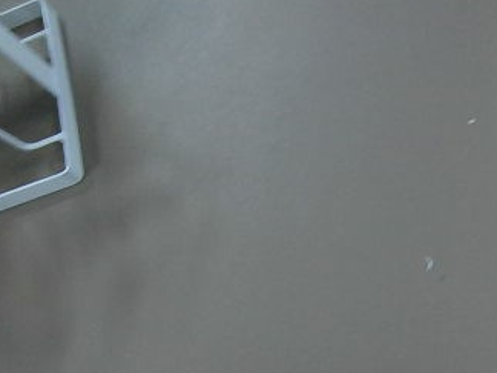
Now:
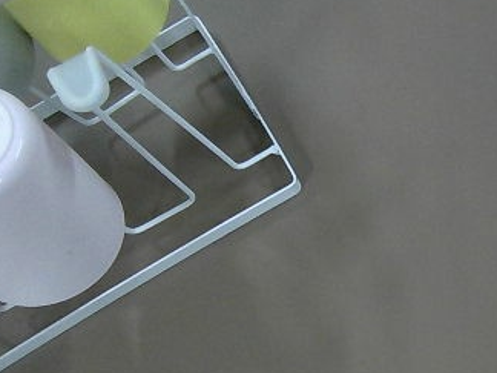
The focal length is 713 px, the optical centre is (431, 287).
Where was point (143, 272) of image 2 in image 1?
out of view
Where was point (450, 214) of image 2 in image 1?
[203, 232]
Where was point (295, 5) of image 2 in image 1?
[137, 5]
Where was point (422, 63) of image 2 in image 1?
[229, 80]
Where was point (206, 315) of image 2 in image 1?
out of view
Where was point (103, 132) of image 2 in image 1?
out of view
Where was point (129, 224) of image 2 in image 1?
out of view
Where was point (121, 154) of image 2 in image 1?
out of view
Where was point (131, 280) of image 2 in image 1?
out of view
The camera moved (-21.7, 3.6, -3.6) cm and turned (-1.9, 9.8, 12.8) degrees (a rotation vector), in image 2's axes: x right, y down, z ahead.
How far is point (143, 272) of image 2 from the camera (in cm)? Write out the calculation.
Same point in image 1: out of view, so can't triangulate
Depth by eye ≈ 40.9 cm
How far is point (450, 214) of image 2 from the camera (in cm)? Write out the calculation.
Same point in image 1: (203, 232)
Lens distortion: small
Corrected for the turn = (203, 232) rotated by (1.9, -9.8, -12.8) degrees = (50, 274)
Disparity in x = 50 - 450 = -400 px
Pixels from centre = 50 - 431 = -381 px
Depth = (focal length × move right - pixels from centre × move ahead) / disparity = (713 × (-21.7) - (-381) × (-3.6)) / (-400) = (-15472.1 - 1371.6) / (-400) = -16843.7 / (-400) = 42.1 cm
